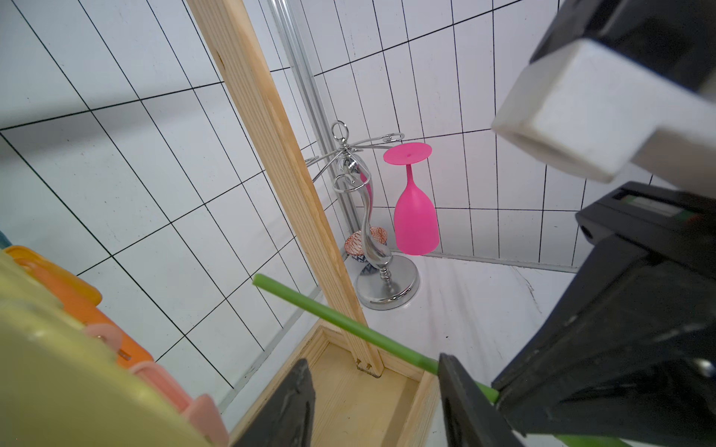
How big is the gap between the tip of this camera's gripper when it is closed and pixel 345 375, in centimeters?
35.9

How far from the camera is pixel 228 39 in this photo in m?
0.20

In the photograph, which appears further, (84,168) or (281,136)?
(84,168)

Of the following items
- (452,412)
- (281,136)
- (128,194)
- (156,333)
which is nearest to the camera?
(452,412)

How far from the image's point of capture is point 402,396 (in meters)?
0.36

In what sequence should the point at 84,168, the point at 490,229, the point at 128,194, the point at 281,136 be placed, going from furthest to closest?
the point at 490,229
the point at 128,194
the point at 84,168
the point at 281,136

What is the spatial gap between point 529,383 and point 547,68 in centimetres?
10.7

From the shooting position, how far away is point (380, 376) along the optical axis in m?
0.39

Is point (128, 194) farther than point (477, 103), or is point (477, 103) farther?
point (477, 103)

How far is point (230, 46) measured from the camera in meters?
0.20

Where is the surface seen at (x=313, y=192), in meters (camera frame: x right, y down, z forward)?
(-0.057, -0.032, 0.262)

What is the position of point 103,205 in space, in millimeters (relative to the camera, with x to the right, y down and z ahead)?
(-349, -23, 329)

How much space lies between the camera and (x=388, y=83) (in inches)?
19.97

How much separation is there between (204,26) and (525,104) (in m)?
0.25

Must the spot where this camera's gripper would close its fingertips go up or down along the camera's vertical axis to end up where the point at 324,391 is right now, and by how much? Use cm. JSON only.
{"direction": "down", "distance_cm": 19.5}

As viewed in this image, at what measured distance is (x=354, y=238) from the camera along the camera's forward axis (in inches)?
24.32

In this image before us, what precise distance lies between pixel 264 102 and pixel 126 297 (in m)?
0.35

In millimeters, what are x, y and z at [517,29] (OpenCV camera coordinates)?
(224, -276, 379)

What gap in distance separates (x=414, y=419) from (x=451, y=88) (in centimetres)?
48.9

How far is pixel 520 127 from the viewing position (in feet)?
0.22

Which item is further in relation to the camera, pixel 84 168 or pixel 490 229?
pixel 490 229

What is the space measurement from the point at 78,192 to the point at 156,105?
0.15 m

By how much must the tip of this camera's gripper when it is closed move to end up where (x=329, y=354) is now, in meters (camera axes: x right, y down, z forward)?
(-0.067, 0.164, 0.346)

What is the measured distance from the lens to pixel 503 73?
0.41 m

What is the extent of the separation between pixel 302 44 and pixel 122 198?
0.44 meters

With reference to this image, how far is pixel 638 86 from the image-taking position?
0.05m

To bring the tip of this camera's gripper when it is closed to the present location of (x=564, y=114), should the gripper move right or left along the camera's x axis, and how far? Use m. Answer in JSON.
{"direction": "right", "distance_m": 0.046}
